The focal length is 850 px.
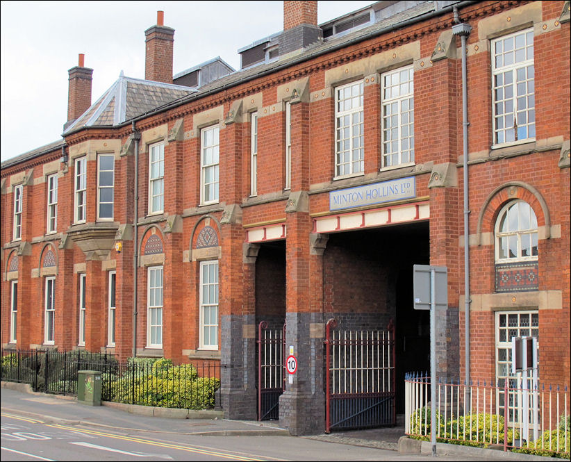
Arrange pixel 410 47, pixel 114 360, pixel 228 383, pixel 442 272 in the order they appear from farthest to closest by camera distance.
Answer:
pixel 114 360, pixel 228 383, pixel 410 47, pixel 442 272

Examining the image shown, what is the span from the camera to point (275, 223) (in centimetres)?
2250

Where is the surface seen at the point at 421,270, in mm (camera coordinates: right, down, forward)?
(2452, 711, 15234)

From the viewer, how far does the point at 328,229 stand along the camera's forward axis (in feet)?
68.9

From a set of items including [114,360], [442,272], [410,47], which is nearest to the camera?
[442,272]

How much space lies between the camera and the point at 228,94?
24.7 metres

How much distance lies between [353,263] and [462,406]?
5.91 metres

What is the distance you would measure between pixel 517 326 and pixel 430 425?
2582mm

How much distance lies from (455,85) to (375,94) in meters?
2.55

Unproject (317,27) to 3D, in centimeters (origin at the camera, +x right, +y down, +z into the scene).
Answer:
(89, -572, 2384)

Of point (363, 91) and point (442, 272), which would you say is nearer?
point (442, 272)

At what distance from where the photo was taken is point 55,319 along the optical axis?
32.9m

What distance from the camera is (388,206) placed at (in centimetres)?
1920

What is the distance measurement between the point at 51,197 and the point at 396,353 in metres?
17.3

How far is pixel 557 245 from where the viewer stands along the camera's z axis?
1564 centimetres

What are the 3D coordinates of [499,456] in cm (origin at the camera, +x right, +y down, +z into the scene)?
(371, 392, 1472)

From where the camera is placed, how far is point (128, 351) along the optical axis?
93.1 ft

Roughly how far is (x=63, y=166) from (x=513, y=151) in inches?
816

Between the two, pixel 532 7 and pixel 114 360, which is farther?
pixel 114 360

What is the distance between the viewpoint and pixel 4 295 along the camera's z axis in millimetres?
37688

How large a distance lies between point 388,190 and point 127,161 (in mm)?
12679

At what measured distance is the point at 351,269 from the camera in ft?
71.4

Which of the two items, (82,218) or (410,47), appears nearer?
(410,47)
